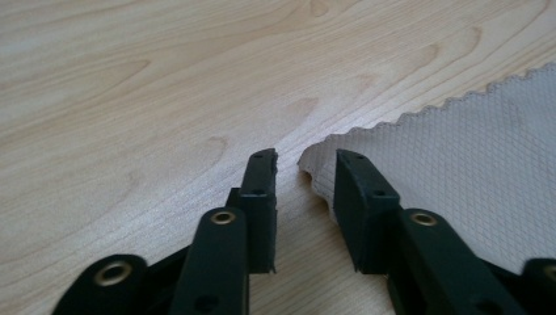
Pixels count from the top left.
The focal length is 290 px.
Q1. Give me the direct distance from the surface at x=325, y=263 to the surface at x=39, y=221. (in centimeters)
A1. roughly 12.0 centimetres

Q2. Camera-to-surface at x=475, y=114 range? (in centimeters)
A2. 13.7 centimetres from the camera.

Q3. The surface at x=39, y=221: less than 17 centimetres from camera?
A3. yep

Q4. Estimate how far the surface at x=426, y=49 lies from the surface at x=475, y=114 in the physical scene. (in centimeters)
A4. That's roughly 5.2 centimetres.

